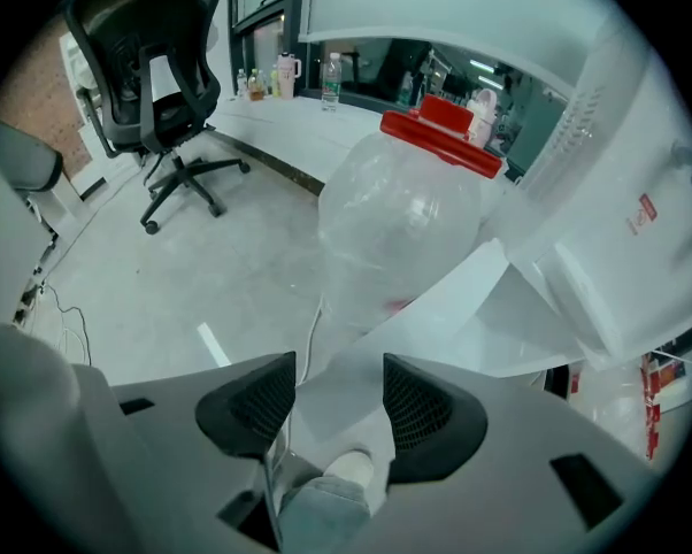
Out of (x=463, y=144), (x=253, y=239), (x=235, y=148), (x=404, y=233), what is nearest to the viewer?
(x=463, y=144)

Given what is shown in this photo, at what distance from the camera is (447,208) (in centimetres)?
17.4

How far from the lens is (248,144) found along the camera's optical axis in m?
0.907

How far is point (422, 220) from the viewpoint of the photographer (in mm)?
178

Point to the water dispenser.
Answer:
(614,189)

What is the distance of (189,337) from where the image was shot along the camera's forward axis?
419 mm

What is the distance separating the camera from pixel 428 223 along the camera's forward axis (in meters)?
0.180

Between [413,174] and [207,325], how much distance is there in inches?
25.28

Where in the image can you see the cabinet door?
(430,316)

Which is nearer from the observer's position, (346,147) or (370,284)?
(370,284)

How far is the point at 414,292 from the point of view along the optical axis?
269mm

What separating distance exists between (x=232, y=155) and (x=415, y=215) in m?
1.505

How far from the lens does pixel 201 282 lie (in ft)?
1.688

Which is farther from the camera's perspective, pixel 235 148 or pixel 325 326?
pixel 235 148

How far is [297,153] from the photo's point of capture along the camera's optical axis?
2.279 feet

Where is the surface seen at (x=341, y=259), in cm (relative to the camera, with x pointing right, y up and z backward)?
(-0.6, 2.5, -23.8)

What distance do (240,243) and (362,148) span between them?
0.616 meters

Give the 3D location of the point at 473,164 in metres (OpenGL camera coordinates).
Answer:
(0.104, 0.090, -0.108)

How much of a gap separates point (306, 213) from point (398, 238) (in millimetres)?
634
